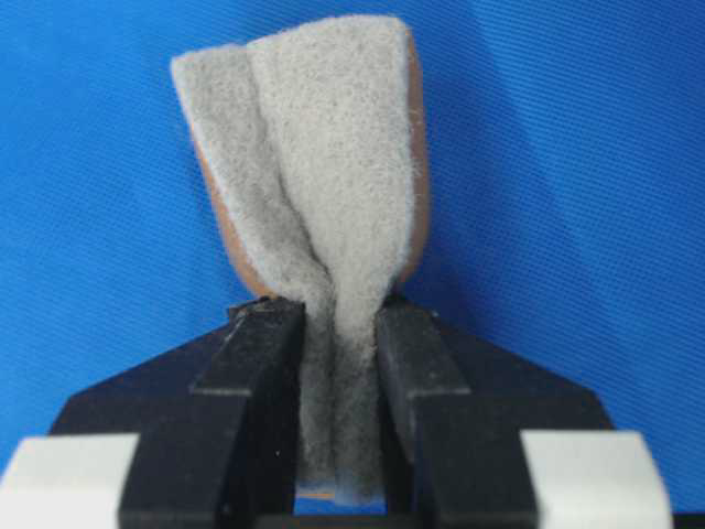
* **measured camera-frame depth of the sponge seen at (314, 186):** 0.156 m
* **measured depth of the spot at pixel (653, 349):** 0.166 m
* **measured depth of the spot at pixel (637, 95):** 0.177 m
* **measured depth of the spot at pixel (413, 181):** 0.153 m
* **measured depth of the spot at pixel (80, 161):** 0.178 m
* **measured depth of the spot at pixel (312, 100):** 0.156 m
